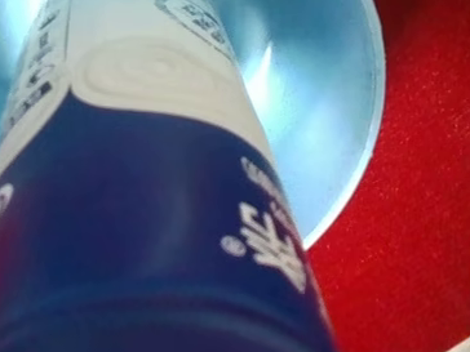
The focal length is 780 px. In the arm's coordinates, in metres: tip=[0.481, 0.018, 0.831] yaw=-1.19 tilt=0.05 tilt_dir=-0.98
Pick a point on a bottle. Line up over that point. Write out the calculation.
Bottle: pixel (140, 253)
Spot straight below the gripper: (130, 34)
Gap right in the image ≈ -0.005 m
Gap up in the image ≈ 0.022 m (as if seen from straight overhead; perspective puts the point's pixel below the landing spot)
Image right, in the arm's axes = (cos(yaw), sin(yaw)) = (cos(-1.19), sin(-1.19)) = (0.372, -0.928)
Image up, in the arm's axes = (-sin(yaw), cos(yaw)) = (0.928, 0.372)
Move = gap right * image right + gap up * image up = -0.005 * (0.372, -0.928) + 0.022 * (0.928, 0.372) = (0.019, 0.013) m
Goal = tip + move = (0.481, 0.018) + (0.019, 0.013) = (0.500, 0.031) m
Length of the move = sqrt(0.019^2 + 0.013^2) = 0.023 m
Lined up already (within 0.02 m)? 0.023 >= 0.02, so no
